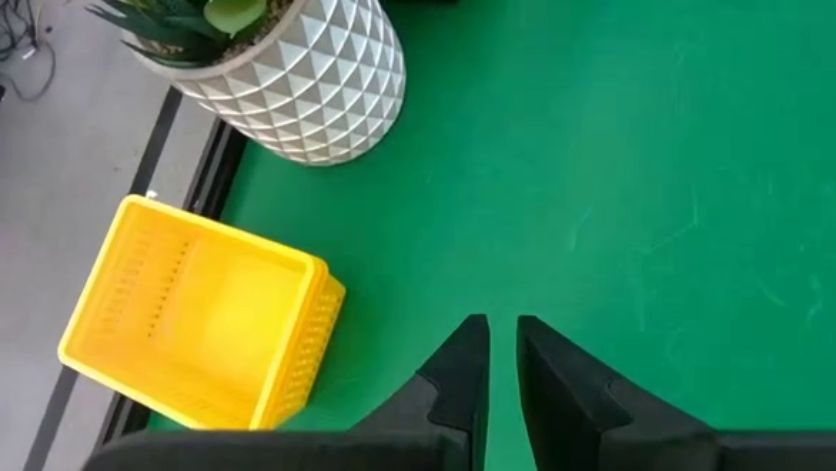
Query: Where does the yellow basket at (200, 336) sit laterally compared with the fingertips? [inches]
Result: 7.9 inches to the left
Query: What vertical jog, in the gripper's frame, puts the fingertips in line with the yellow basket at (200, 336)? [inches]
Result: 4.3 inches down
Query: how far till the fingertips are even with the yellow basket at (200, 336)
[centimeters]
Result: 19.8 centimeters
